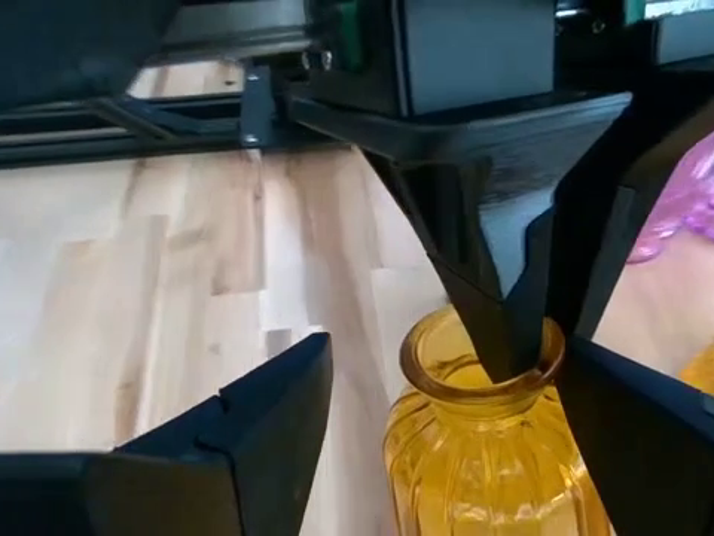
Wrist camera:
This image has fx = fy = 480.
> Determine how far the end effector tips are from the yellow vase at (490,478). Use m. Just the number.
0.027
